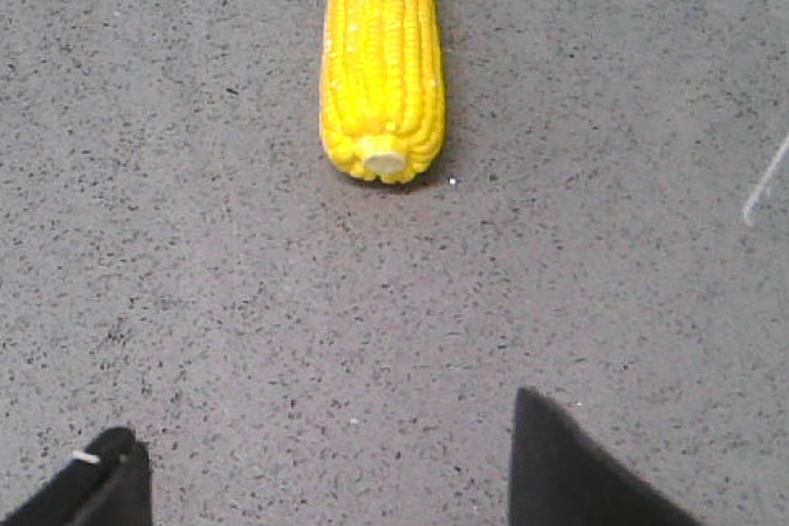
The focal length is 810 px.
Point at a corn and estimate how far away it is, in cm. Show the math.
Location: (382, 38)
Endpoints: (323, 36), (440, 36)
Size in the image = 440 - 323 = 117 px
Actual size ~ 5.0 cm
Depth = focal length * actual size / size in the image = 810 * 5.0 / 117 = 34.6 cm
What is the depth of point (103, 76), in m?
0.38
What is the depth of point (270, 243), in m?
0.33
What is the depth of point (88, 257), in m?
0.33
